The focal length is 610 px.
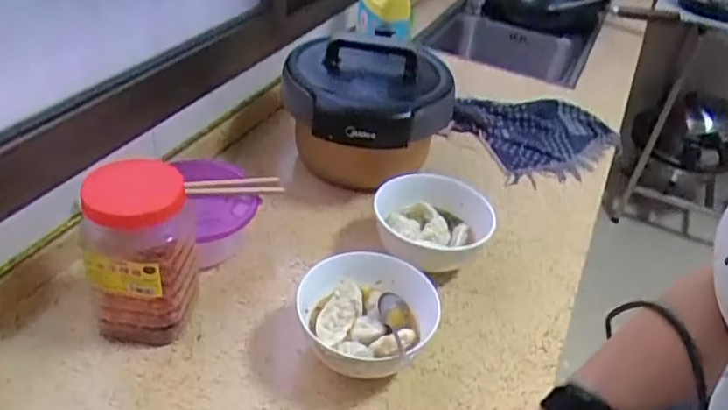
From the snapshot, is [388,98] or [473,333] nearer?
[473,333]

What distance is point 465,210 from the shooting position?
0.887m

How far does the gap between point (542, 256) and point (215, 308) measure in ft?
1.544

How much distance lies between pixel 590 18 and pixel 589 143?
82.3cm

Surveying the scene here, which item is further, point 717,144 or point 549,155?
point 717,144

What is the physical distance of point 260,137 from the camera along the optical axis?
1076 mm

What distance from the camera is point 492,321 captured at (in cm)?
77.3

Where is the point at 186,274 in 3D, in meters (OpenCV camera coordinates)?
(-0.202, 0.079, 0.698)

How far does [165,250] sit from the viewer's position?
0.643m

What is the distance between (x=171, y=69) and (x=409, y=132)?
0.361 metres

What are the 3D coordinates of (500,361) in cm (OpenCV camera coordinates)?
(16.1, 18.4, 72.2)

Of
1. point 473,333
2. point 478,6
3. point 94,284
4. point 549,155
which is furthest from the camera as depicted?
point 478,6

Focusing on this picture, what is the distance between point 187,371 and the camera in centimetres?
66.9

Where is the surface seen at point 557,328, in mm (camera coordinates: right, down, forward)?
(243, 154, 766)

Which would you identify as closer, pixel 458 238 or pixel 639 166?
pixel 458 238

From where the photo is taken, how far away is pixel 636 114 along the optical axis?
2.188 metres

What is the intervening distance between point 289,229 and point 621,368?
57.3 centimetres

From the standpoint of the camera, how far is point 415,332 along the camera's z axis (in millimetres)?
700

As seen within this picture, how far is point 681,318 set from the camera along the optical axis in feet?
1.337

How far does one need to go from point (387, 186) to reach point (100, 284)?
1.252ft

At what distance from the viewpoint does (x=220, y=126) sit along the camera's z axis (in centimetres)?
103.7

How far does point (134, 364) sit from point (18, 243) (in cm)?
22.0

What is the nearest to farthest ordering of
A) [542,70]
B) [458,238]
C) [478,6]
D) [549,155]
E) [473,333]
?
[473,333]
[458,238]
[549,155]
[542,70]
[478,6]
